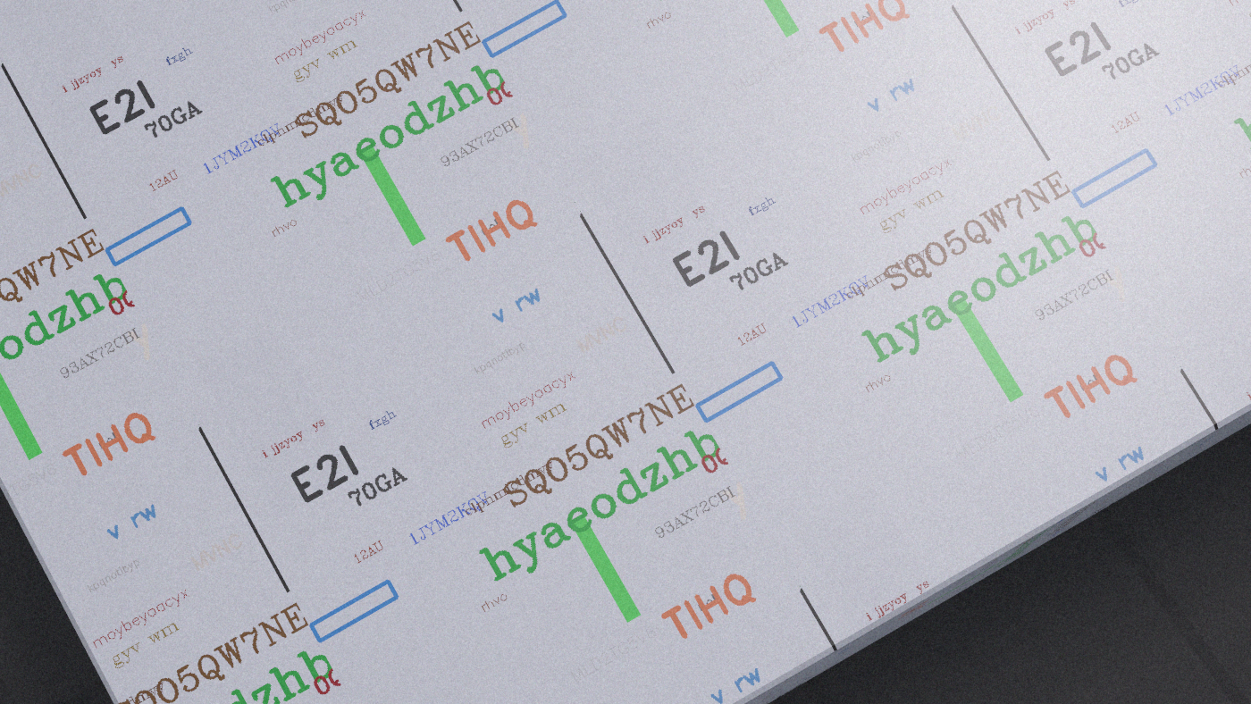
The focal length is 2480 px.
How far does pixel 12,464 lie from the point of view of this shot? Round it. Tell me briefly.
Looking through the camera, pixel 12,464 is about 37 centimeters away.

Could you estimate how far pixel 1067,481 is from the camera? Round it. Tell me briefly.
The z-distance from the camera to pixel 1067,481 is 36 centimeters.

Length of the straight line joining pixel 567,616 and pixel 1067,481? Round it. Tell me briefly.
A string stretched from pixel 567,616 to pixel 1067,481 would measure 8 centimeters.

